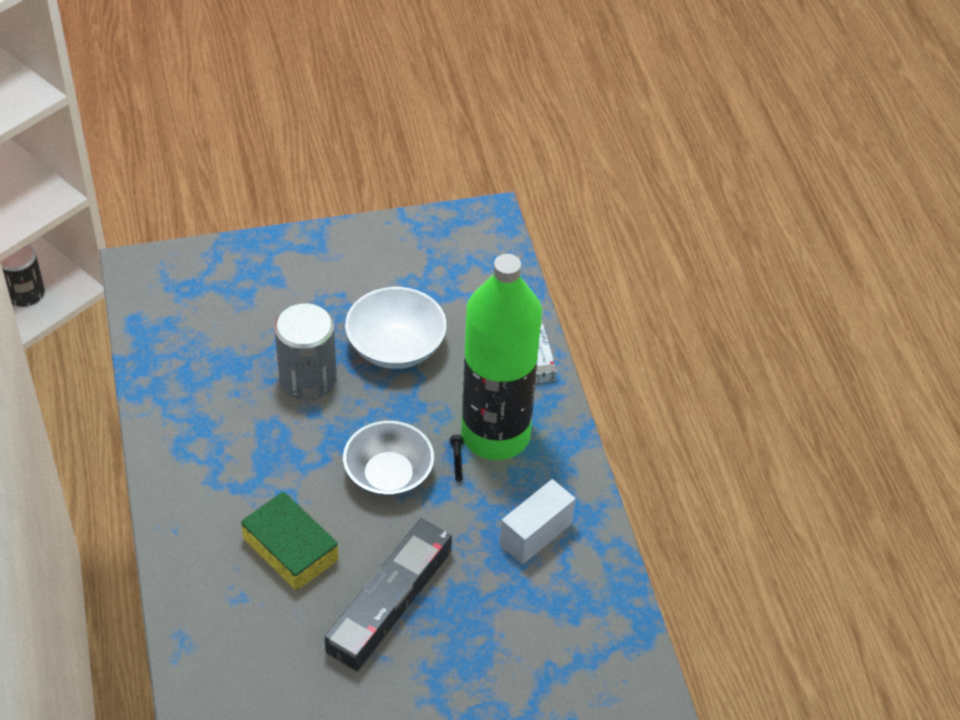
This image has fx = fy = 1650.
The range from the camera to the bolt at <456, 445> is 2.06 m.
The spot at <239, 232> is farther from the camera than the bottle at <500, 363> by 0.38 m.
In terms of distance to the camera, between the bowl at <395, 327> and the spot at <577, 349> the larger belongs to the spot at <577, 349>.
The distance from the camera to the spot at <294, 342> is 2.04 m.
